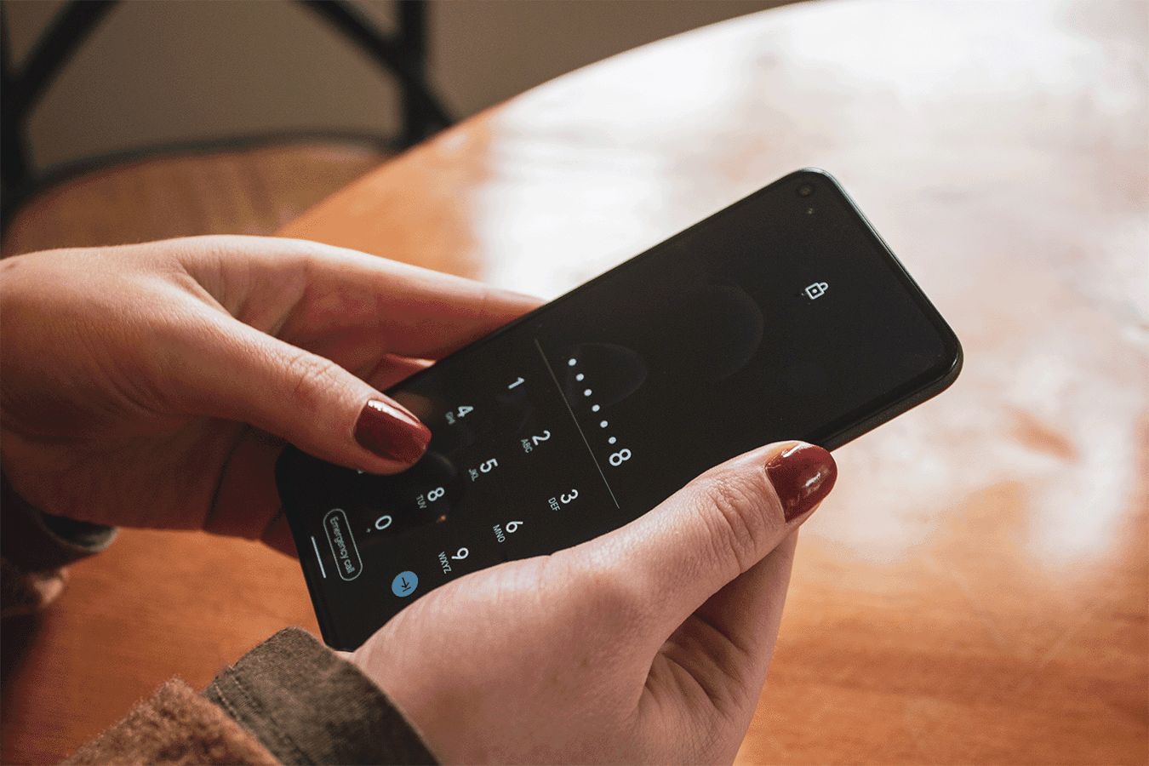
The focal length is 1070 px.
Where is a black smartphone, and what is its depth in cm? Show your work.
Position in the image: (625, 400)
Opposite edges: (299, 556), (901, 266)
Apparent size = √((901 − 299)² + (556 − 266)²) = 668 px
Physical size ≈ 13.6 cm
Distance = focal length × physical size / apparent size = 1070 × 13.6 / 668 = 21.8 cm
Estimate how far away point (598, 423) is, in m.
0.219
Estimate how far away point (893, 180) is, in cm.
28.9
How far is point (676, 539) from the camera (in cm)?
18.1
